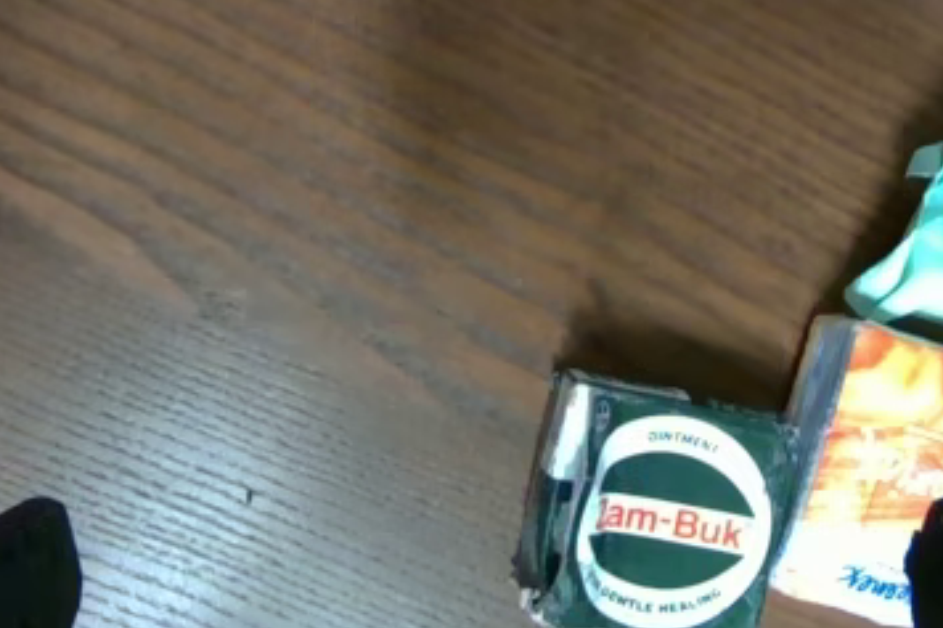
- the green Zam-Buk box at (666, 472) left/right from fingers: 1.8 inches to the right
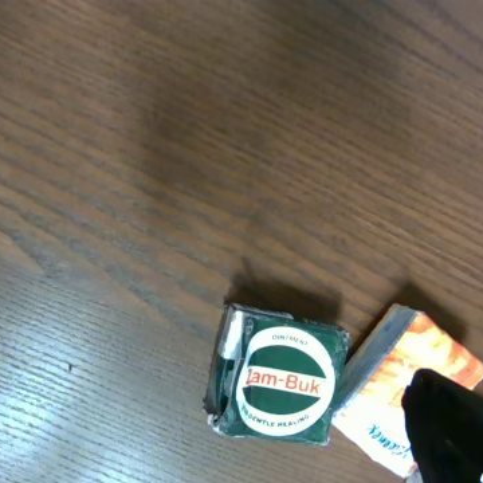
- the green Zam-Buk box at (281, 354) left/right from fingers: 1.8 inches to the right
